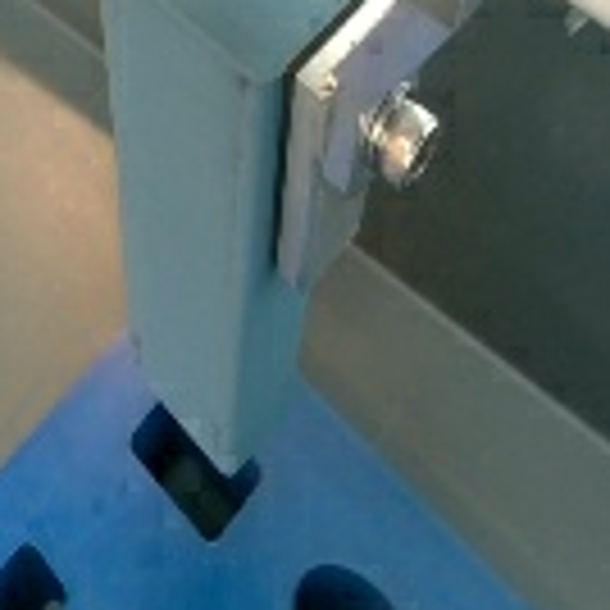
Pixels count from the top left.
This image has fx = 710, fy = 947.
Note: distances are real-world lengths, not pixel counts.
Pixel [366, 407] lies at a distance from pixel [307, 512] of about 0.083m.
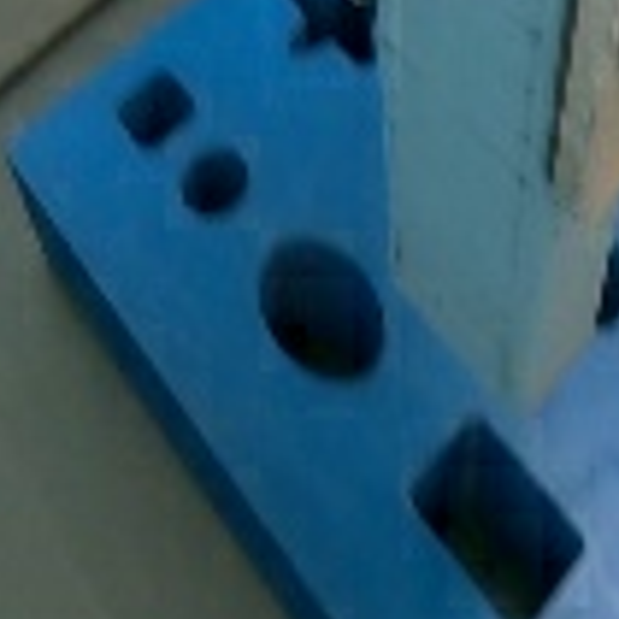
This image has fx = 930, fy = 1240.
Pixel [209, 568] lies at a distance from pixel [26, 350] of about 0.092m.
